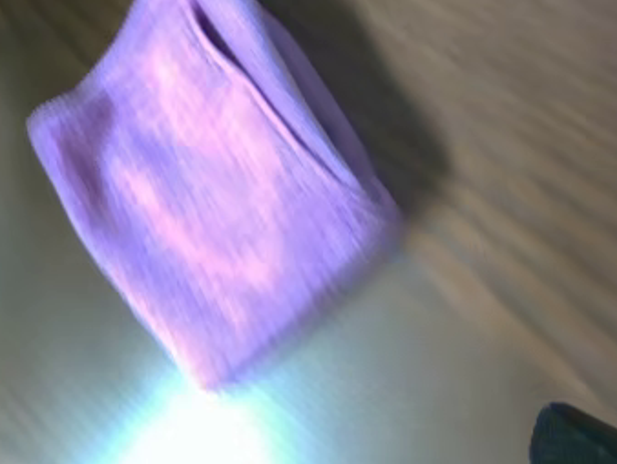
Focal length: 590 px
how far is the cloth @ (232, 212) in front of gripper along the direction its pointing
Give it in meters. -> ~0.140 m
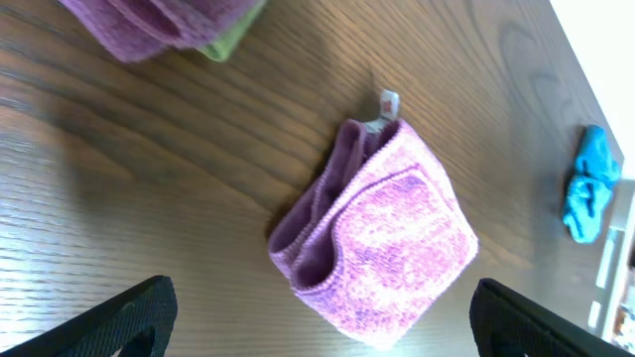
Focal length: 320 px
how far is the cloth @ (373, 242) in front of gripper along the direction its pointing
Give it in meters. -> ~0.097 m
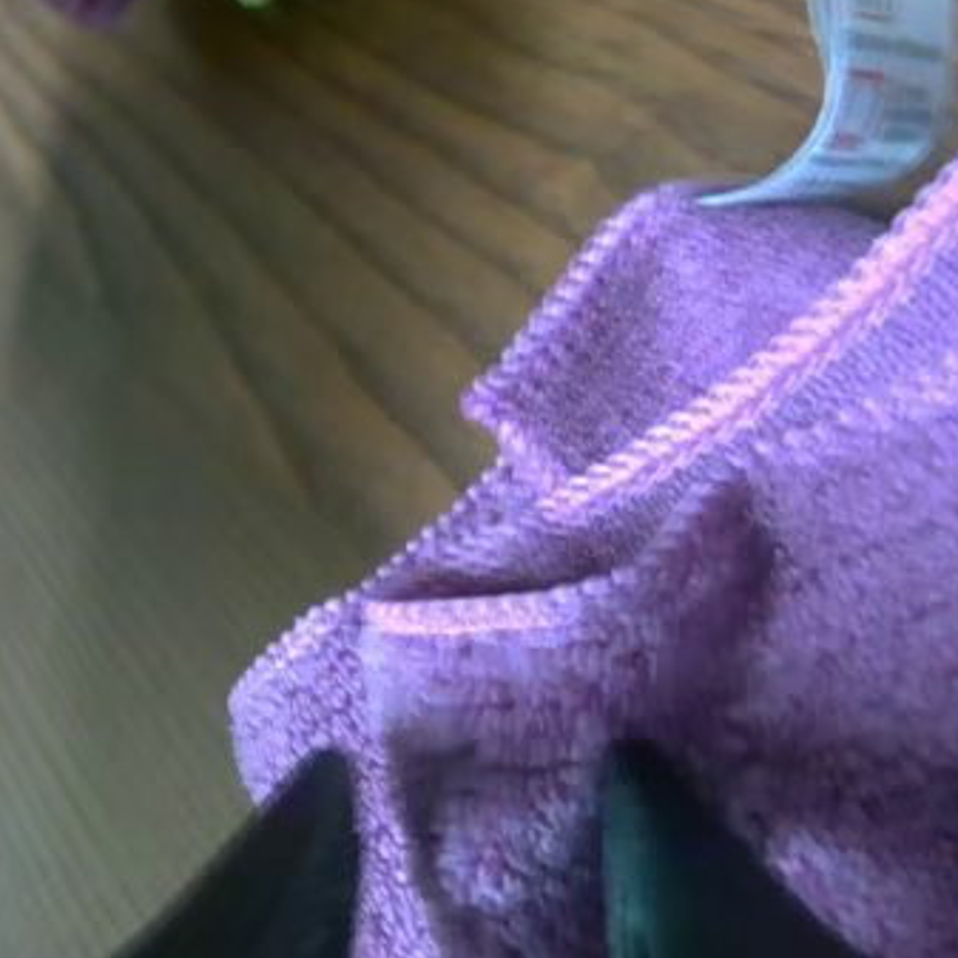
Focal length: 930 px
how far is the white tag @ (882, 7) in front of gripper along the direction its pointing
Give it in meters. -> ~0.055 m
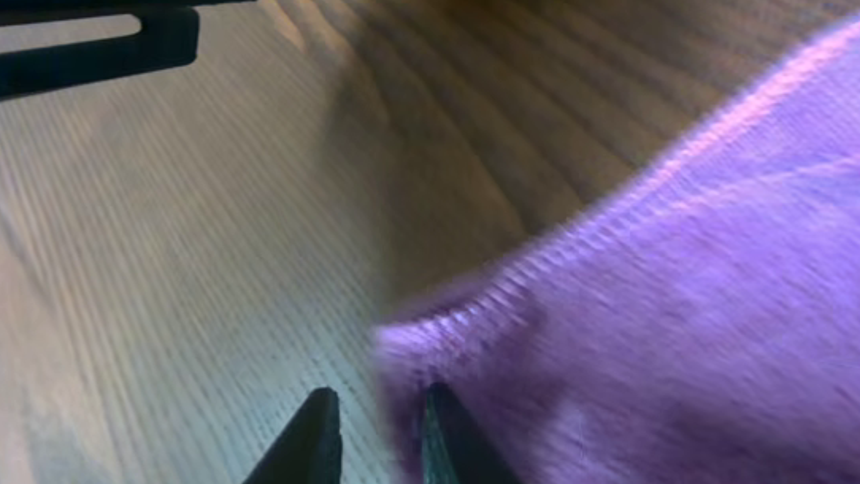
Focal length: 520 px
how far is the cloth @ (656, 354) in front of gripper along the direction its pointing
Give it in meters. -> ~0.037 m
